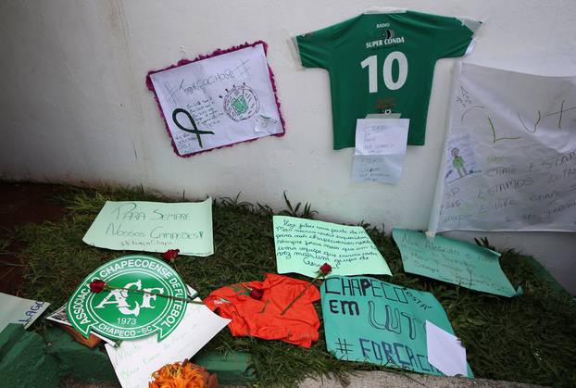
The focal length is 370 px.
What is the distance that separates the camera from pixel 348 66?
2131mm

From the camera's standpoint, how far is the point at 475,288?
93.0 inches

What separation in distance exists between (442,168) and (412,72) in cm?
67

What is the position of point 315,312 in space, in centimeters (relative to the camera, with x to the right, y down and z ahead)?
(15, 65, 202)

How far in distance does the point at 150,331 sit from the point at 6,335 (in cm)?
58

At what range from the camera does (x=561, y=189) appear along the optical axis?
2.48 m

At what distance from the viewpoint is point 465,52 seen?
208cm

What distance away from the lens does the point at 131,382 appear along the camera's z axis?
5.28ft

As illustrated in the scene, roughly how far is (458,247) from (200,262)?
6.06ft

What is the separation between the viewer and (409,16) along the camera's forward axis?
6.48ft

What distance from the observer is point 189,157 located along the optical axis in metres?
2.57

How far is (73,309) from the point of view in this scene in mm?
1739

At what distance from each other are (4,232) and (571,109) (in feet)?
11.9

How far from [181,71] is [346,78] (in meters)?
1.01

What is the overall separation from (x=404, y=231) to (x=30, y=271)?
8.02 ft

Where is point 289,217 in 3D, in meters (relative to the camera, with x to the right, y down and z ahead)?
(0.01, 0.17, 2.63)

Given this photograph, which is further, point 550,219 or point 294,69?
point 550,219

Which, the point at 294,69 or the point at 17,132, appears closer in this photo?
the point at 294,69

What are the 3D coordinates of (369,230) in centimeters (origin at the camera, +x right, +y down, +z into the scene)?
(61, 27, 275)

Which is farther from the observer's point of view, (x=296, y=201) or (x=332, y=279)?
(x=296, y=201)

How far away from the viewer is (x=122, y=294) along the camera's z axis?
5.99 feet
